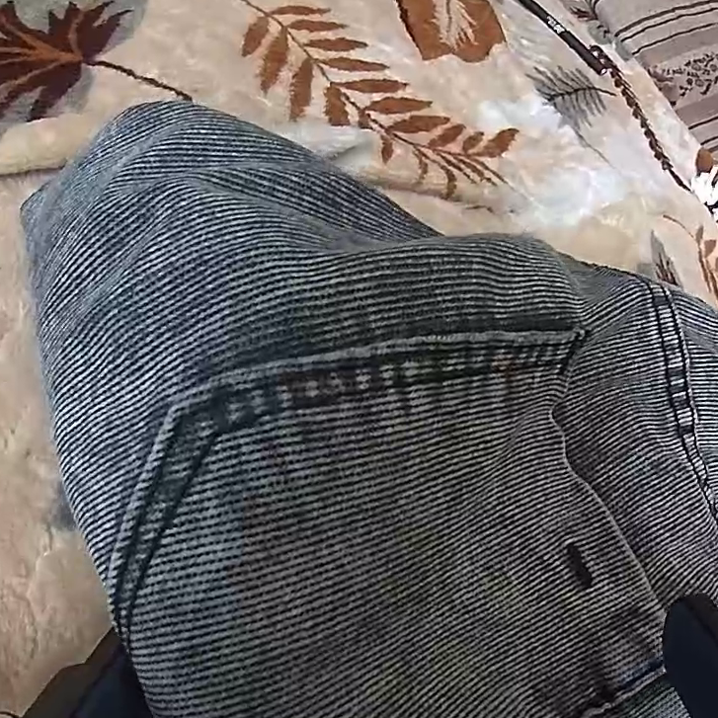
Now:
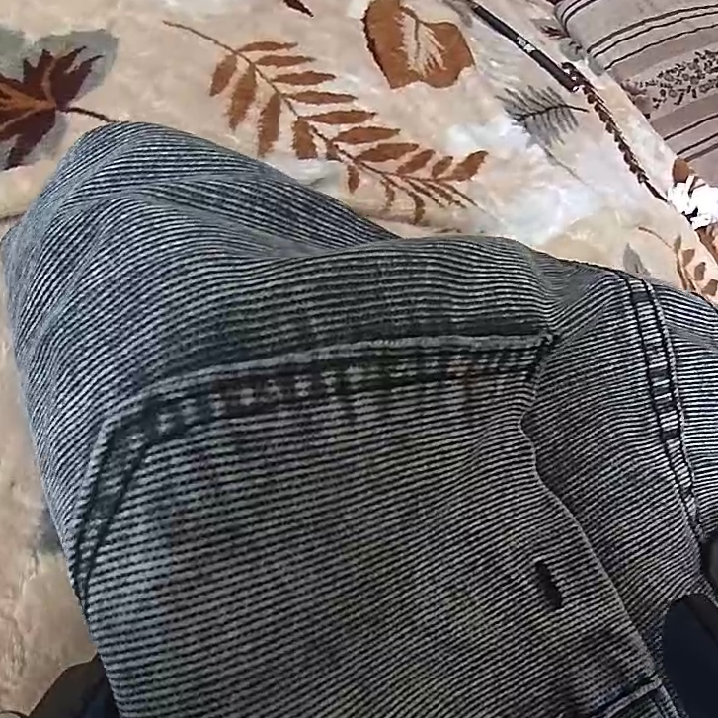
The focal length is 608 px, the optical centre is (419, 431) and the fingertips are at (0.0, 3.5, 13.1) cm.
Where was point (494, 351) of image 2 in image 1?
[533, 345]
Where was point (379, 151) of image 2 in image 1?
[411, 123]
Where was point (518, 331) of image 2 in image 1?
[554, 327]
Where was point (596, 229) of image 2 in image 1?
[624, 214]
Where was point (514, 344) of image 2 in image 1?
[550, 339]
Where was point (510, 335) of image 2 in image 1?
[547, 330]
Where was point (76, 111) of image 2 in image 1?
[103, 64]
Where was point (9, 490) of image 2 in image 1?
[24, 459]
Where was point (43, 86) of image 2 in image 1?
[70, 38]
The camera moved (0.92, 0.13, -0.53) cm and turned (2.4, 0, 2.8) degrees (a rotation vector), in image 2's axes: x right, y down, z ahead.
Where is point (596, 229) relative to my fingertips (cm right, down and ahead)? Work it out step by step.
Match in image 1: (624, 214)
Lens distortion: too large to triangulate
Estimated depth ≈ 31.0 cm
Right of the camera ≈ 9.7 cm
Down from the camera ≈ -11.0 cm
From the fingertips = (right, down, depth) - fingertips = (9.7, -11.0, 31.0) - (0.0, 3.5, 13.1) = (9.7, -14.5, 17.9) cm
Is that point where the fingertips would close? no
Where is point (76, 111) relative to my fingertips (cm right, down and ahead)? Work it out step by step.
Match in image 1: (103, 64)
Lens distortion: too large to triangulate
Estimated depth ≈ 17.6 cm
Right of the camera ≈ -12.7 cm
Down from the camera ≈ -11.9 cm
From the fingertips = (right, down, depth) - fingertips = (-12.7, -11.9, 17.6) - (0.0, 3.5, 13.1) = (-12.7, -15.4, 4.5) cm
Is that point where the fingertips would close? no
